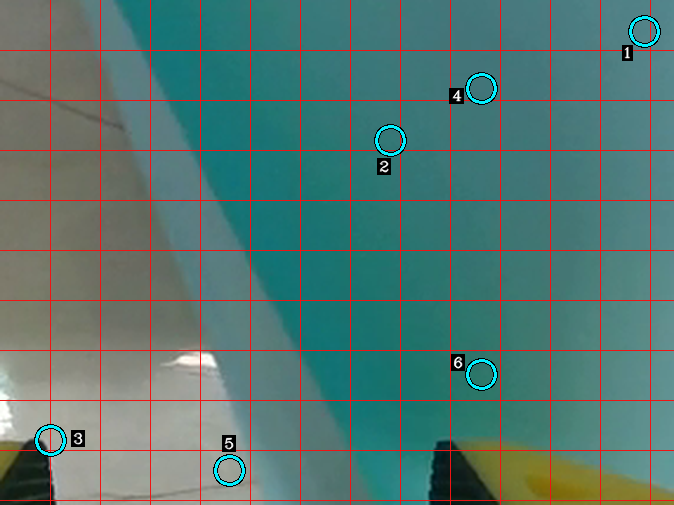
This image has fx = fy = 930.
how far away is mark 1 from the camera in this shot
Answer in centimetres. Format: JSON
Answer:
{"result_cm": 11.1}
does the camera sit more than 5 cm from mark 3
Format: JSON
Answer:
{"result": true}
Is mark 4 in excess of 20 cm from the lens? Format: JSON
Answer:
{"result": false}
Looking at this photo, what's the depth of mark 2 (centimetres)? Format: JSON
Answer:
{"result_cm": 11.2}
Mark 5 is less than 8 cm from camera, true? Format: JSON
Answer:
{"result": false}
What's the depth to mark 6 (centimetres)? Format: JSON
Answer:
{"result_cm": 12.5}
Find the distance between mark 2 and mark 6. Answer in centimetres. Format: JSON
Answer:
{"result_cm": 3.4}
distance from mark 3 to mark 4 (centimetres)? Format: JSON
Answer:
{"result_cm": 7.0}
